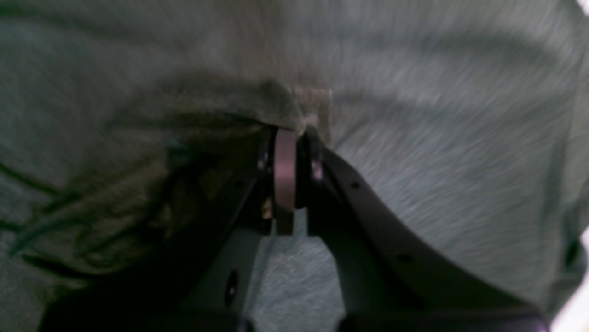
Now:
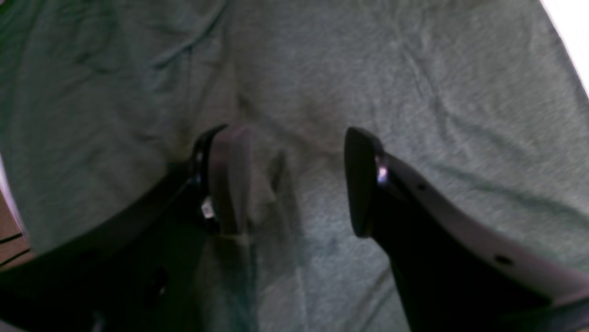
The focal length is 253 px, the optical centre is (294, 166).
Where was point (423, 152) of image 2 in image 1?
[277, 32]
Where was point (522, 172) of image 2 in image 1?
[416, 24]
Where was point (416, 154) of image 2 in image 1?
[268, 37]
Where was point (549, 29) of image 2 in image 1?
out of view
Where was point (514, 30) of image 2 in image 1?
out of view
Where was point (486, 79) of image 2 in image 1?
out of view
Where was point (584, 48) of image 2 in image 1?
out of view
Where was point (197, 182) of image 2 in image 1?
on the gripper
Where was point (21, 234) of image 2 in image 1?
out of view
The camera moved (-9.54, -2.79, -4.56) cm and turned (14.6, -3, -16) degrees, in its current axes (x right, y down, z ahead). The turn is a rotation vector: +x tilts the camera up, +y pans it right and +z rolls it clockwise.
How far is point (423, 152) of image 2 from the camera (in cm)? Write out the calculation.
In image 1: (277, 32)
Lens distortion: small
Corrected for the turn = (277, 32) rotated by (-14.6, 3, 16) degrees = (317, 108)
Disparity in x = 317 − 423 = -106 px
Pixels from centre = 317 − 294 = 23 px
Depth = (focal length × move right − pixels from centre × move ahead) ÷ disparity = (253 × (-9.54) − 23 × (-4.56)) ÷ (-106) = (-2413.62 − (-104.88)) ÷ (-106) = -2308.74 ÷ (-106) = 21.8 cm
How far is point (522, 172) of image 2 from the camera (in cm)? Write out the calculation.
In image 1: (416, 24)
Lens distortion: small
Corrected for the turn = (416, 24) rotated by (-14.6, 3, 16) degrees = (446, 133)
Disparity in x = 446 − 522 = -76 px
Pixels from centre = 446 − 294 = 152 px
Depth = (focal length × move right − pixels from centre × move ahead) ÷ disparity = (253 × (-9.54) − 152 × (-4.56)) ÷ (-76) = (-2413.62 − (-693.12)) ÷ (-76) = -1720.5 ÷ (-76) = 22.6 cm
